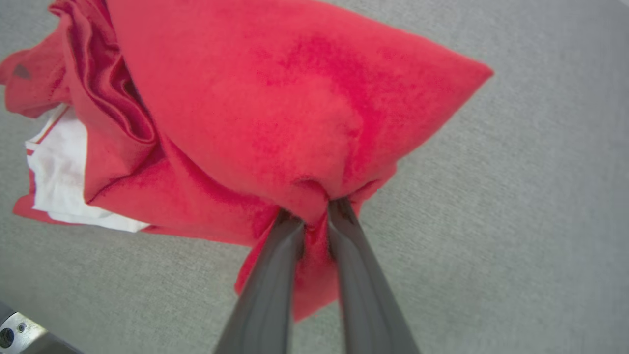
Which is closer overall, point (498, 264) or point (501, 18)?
point (498, 264)

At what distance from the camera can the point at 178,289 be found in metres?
0.143

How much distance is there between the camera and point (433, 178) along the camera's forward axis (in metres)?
0.159

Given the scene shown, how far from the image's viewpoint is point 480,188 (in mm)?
162

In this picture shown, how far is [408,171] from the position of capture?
0.158 meters

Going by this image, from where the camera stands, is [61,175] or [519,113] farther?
[519,113]

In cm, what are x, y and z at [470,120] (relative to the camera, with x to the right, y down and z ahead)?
(11.2, -3.8, 16.8)

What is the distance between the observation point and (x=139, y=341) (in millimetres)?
146

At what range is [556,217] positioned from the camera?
0.547ft

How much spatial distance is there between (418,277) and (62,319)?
0.237 meters

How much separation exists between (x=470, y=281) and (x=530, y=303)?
50 millimetres

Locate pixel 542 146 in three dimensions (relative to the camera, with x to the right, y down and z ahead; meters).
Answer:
(0.172, -0.021, 0.173)

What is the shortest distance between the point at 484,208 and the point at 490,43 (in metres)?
0.129

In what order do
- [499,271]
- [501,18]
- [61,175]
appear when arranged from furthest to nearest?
[501,18] > [499,271] > [61,175]

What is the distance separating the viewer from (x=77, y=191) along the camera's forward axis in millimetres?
134

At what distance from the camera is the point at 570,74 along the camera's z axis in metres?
0.188

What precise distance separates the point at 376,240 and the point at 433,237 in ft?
0.127
